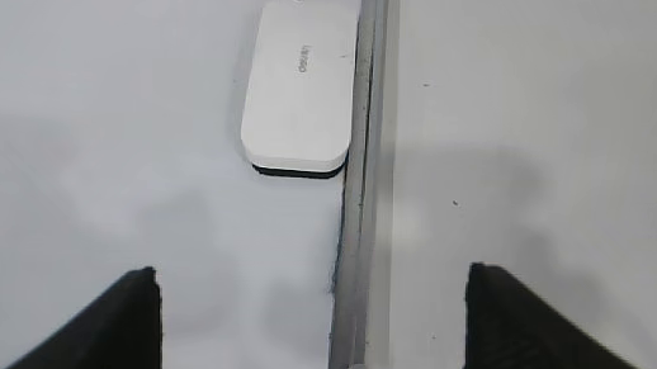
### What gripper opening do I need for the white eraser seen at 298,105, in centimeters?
6.0 cm

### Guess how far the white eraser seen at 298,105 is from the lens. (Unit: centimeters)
35.6 cm

